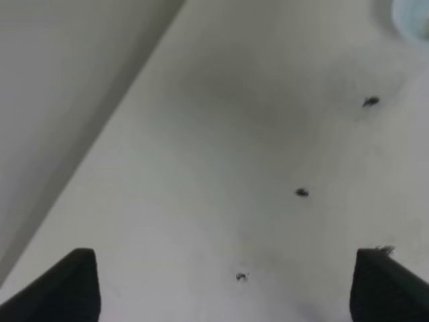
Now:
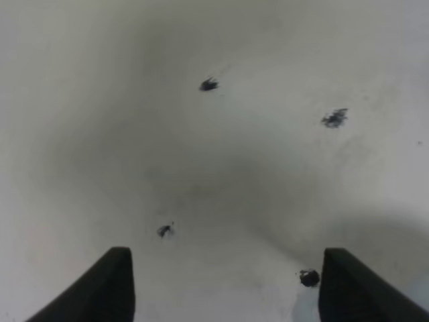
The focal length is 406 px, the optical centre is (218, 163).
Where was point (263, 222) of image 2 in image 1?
[311, 300]
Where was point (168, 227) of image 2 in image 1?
[244, 275]
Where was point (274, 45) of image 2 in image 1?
[358, 185]
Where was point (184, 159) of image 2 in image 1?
[270, 235]
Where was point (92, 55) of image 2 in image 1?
[228, 140]
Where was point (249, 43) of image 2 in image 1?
[340, 177]
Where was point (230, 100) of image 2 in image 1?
[315, 209]
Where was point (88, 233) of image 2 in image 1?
[188, 257]
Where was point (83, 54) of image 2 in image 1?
[222, 136]
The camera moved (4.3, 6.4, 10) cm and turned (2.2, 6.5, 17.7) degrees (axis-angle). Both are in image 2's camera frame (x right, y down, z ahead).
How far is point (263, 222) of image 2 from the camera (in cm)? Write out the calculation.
Match in image 1: (311, 300)
Lens distortion: small
Corrected for the turn = (311, 300) rotated by (-2.2, -6.5, -17.7) degrees = (304, 286)
Disparity in y = 286 − 222 = 64 px
Pixels from centre = 286 − 163 = 123 px
Depth = (focal length × move down − pixels from centre × move ahead) / disparity = (406 × 6.4 − 123 × 10) / 64 = (2598.4 − 1230) / 64 = 1368.4 / 64 = 21.4 cm
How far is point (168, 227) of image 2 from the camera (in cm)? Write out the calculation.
Match in image 1: (244, 275)
Lens distortion: small
Corrected for the turn = (244, 275) rotated by (-2.2, -6.5, -17.7) degrees = (234, 285)
Disparity in x = 234 − 168 = 66 px
Pixels from centre = 234 − 218 = 16 px
Depth = (focal length × move right − pixels from centre × move ahead) / disparity = (406 × 4.3 − 16 × 10) / 66 = (1745.8 − 160) / 66 = 1585.8 / 66 = 24.0 cm
